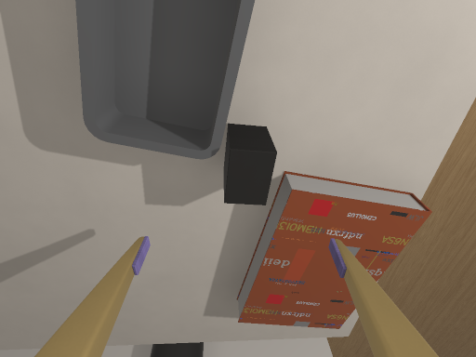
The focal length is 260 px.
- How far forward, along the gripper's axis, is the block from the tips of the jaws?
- 2.3 inches
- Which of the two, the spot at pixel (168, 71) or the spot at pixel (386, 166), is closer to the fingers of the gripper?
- the spot at pixel (168, 71)
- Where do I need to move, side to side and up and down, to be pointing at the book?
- 2.4 inches to the right; 3.9 inches down
